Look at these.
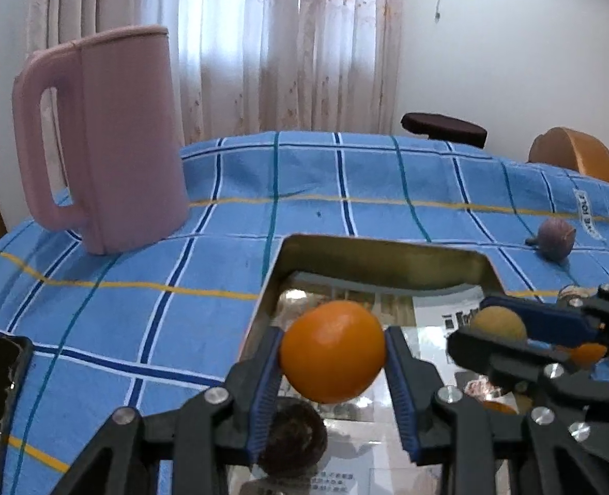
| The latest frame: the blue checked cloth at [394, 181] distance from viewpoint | 15 inches |
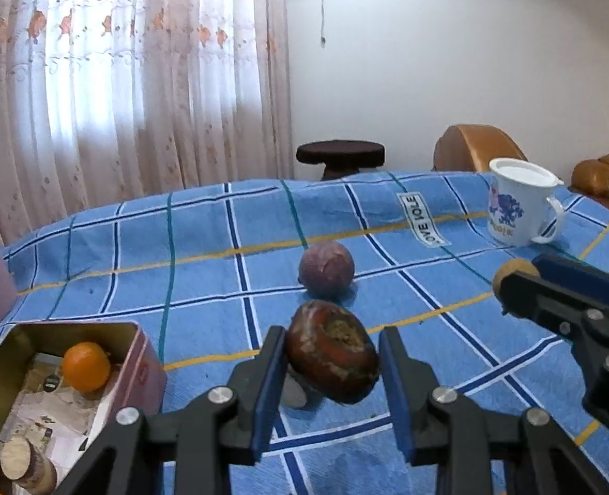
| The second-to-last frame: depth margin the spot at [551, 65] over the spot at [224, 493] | 58 inches |
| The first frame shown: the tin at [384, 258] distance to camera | 9 inches |
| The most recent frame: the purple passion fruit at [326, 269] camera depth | 10 inches |
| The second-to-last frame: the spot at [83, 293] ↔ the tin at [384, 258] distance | 10 inches |
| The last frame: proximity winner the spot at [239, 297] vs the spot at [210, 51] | the spot at [239, 297] |
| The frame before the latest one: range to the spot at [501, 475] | 4 inches |
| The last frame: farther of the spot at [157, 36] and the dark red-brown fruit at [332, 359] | the spot at [157, 36] |
